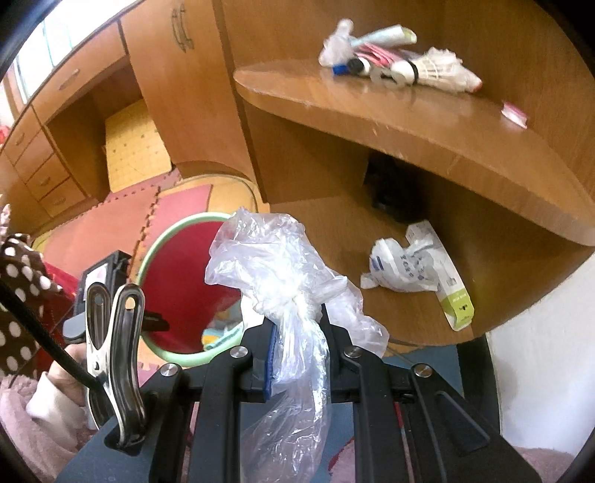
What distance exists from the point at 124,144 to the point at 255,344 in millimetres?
1325

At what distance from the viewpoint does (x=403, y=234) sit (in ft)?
1.554

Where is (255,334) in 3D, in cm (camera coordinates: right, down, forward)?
(-1.8, 3.7, 9.4)

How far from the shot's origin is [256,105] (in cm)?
18.3

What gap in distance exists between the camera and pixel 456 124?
11.7 centimetres

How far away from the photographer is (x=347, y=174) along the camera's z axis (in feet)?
1.618

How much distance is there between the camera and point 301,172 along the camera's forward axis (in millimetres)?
484

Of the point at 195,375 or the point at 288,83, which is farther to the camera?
the point at 288,83

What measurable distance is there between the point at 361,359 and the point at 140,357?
65.7 cm

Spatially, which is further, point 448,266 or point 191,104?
point 191,104

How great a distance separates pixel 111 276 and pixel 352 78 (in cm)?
35.5

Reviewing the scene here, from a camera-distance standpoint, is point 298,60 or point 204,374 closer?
point 204,374

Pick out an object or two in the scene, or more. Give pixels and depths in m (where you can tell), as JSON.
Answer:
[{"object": "shuttlecock", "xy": [435, 71]}, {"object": "crumpled white wrapper", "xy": [402, 268], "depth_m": 0.345}, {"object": "knotted clear plastic bag", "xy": [268, 260]}, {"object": "basin", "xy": [170, 233], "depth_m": 0.359}, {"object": "metal clamp", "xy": [112, 353]}]

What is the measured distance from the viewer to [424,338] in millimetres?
349

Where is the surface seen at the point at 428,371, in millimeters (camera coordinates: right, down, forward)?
(48, 45, 66)

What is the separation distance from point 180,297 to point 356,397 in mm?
449

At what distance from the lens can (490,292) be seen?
0.282m

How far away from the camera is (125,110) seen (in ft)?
2.604
